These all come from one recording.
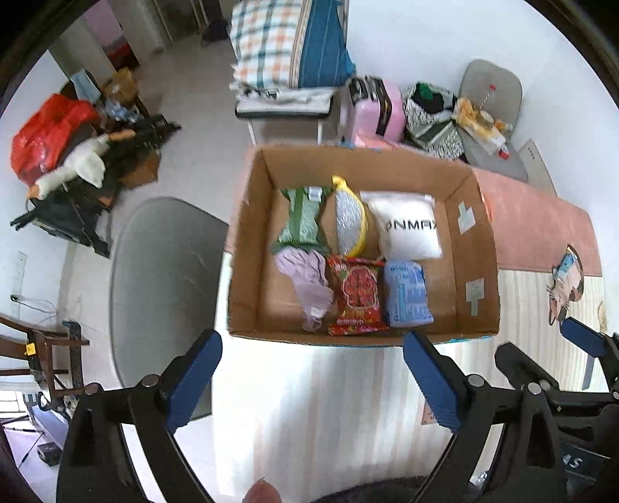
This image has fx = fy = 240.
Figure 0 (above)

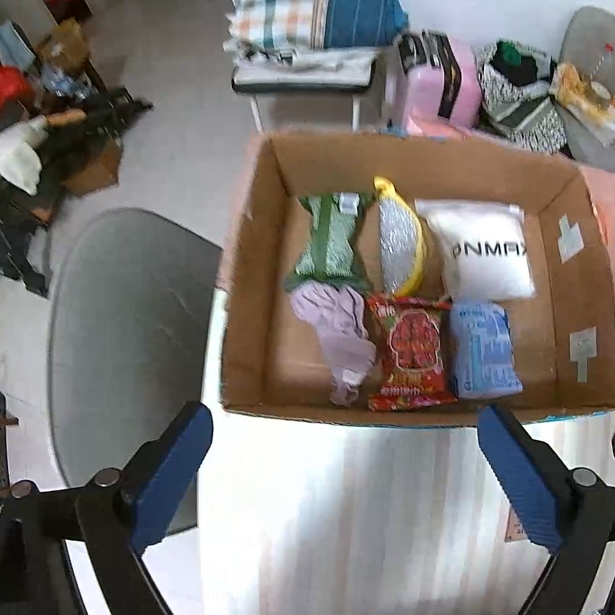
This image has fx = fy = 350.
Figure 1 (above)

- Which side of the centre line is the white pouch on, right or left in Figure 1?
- Right.
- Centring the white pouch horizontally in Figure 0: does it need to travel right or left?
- Left.
